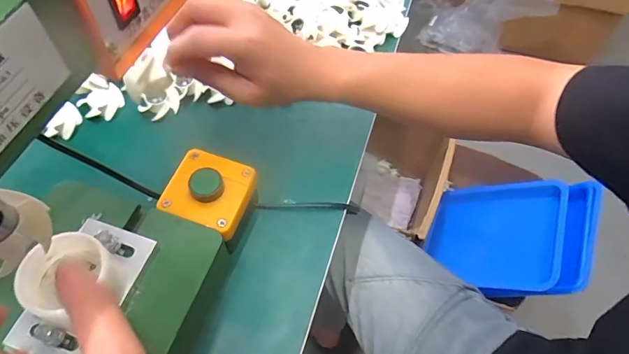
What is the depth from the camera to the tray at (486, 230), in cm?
91.3
